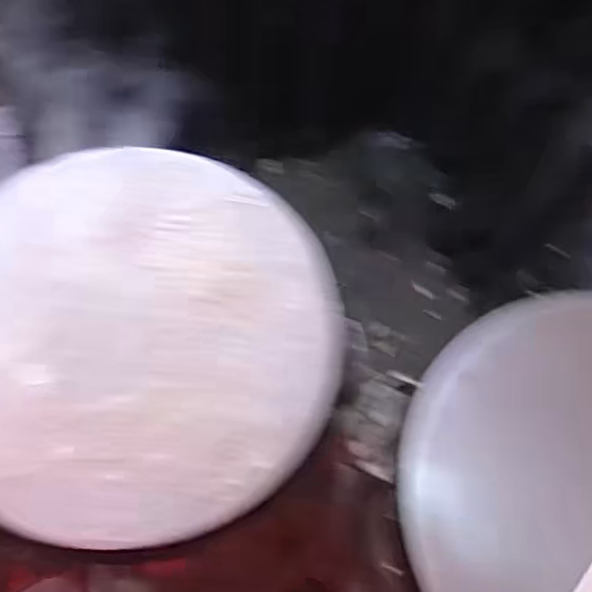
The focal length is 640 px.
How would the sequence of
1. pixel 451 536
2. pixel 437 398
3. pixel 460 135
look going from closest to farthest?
pixel 451 536
pixel 437 398
pixel 460 135

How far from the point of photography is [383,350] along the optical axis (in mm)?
1372

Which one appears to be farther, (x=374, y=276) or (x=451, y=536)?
(x=374, y=276)

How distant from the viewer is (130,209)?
1.954 ft

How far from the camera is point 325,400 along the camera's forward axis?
560 mm

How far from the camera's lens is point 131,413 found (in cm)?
54.2

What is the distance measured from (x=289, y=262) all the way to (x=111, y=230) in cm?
16.9

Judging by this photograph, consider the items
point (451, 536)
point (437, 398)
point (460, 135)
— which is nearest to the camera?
point (451, 536)

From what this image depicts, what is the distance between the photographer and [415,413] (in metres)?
0.567

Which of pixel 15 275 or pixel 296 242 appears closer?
pixel 15 275

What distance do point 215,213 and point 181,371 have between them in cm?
15.1

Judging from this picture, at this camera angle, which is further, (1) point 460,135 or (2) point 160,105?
(1) point 460,135

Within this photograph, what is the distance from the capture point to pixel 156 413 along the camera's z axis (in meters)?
0.542

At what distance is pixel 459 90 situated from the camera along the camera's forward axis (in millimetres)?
1562

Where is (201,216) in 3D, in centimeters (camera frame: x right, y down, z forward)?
(-8.8, -7.2, 58.7)

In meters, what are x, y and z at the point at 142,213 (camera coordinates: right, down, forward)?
(-0.146, -0.078, 0.600)

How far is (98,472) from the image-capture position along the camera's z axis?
53.2cm

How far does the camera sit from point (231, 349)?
1.815 feet

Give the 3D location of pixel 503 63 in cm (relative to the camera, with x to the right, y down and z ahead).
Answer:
(42.7, -48.3, 142.9)

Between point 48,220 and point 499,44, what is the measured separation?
118.3 cm

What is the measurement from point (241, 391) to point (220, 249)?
13.0cm

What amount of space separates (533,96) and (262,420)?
109.6cm

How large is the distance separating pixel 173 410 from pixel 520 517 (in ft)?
0.995
